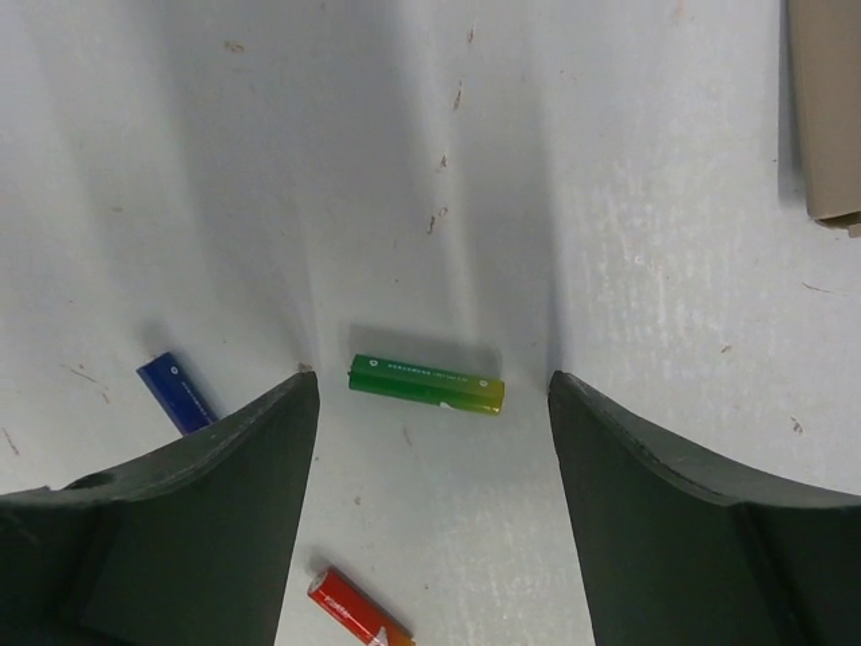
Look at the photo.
- Taking x as the pixel column, increasing rightward, which object would argmax over x return: the green battery at [444, 389] or the dark blue battery at [163, 376]?
= the green battery
- After mirroring the image horizontally, which of the two has the larger x coordinate, the green battery at [444, 389] or the dark blue battery at [163, 376]?
= the dark blue battery
- Rotate this image 180 degrees: would the dark blue battery at [163, 376] then appear lower than the red battery at [332, 592]?
= yes
